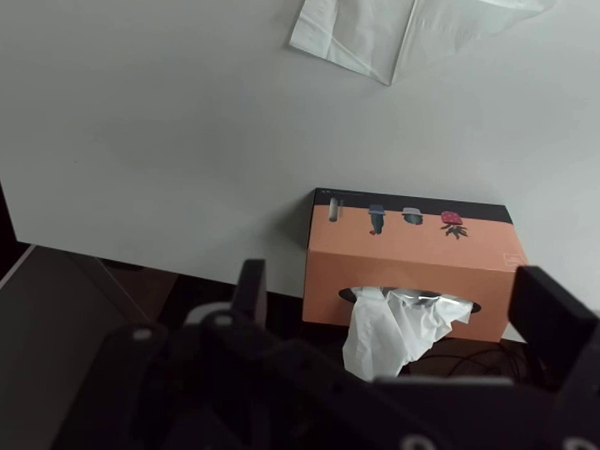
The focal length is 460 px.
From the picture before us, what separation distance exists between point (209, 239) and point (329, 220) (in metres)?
0.207

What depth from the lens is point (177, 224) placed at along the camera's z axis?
2.088ft

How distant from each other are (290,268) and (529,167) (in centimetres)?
33.7

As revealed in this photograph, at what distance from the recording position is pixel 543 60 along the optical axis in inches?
17.89

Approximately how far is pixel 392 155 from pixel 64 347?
1379 millimetres

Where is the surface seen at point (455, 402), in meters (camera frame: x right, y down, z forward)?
(0.031, 0.035, 0.089)

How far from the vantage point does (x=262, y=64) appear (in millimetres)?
486

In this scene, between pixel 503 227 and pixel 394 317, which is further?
pixel 503 227

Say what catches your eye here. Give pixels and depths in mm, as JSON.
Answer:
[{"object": "white tuft", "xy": [382, 338], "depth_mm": 461}, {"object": "tissue box", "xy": [412, 265], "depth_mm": 476}]

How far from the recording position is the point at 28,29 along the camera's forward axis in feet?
1.604

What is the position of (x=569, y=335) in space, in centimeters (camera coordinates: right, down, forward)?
(7.5, 3.1, 12.6)

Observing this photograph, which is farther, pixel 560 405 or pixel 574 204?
pixel 574 204

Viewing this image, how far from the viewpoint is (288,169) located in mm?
564

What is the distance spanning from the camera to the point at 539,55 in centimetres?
45.1

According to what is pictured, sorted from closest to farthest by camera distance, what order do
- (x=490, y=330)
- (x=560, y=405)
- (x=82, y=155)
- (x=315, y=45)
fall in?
1. (x=560, y=405)
2. (x=315, y=45)
3. (x=490, y=330)
4. (x=82, y=155)

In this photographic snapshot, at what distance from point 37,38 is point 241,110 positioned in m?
0.226

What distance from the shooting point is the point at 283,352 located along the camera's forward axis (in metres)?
0.094

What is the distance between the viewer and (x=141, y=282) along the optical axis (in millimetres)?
1846
